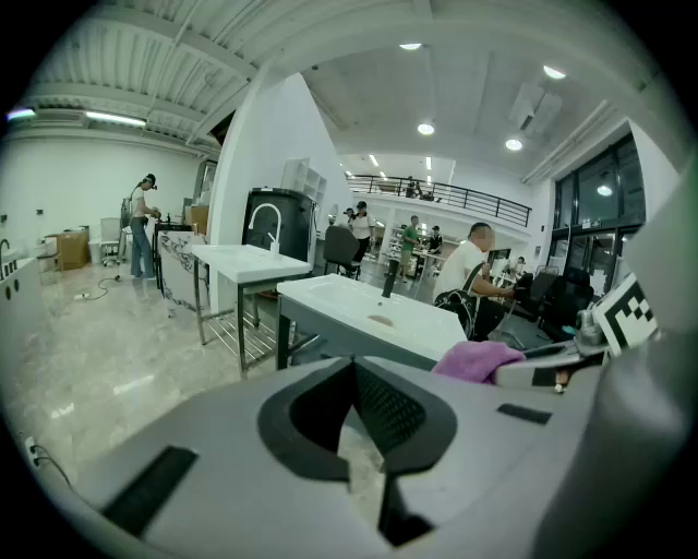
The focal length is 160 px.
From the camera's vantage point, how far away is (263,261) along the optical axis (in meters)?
0.891

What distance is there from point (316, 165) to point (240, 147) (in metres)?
2.084

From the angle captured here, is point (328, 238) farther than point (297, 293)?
Yes

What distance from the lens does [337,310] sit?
1.661 ft

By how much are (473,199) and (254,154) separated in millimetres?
5996

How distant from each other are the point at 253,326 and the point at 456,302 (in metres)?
1.450

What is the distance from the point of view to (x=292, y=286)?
0.625 metres

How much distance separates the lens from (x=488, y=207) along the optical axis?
13.598 feet

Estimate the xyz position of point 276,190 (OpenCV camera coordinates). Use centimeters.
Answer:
(-61.3, -71.7, 121.3)

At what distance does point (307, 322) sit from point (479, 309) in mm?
1165

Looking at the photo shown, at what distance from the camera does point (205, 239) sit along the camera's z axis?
4.209 feet

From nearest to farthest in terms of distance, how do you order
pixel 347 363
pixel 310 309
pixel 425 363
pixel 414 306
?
pixel 347 363 < pixel 425 363 < pixel 310 309 < pixel 414 306

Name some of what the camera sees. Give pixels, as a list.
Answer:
- bowl (380,320)

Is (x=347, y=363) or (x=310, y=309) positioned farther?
(x=310, y=309)

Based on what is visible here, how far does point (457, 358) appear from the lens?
0.531 ft

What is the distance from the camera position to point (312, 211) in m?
1.581

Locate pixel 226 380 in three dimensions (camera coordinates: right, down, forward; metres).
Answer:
(-0.805, 0.676, 0.815)

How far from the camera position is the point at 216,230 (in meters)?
1.188
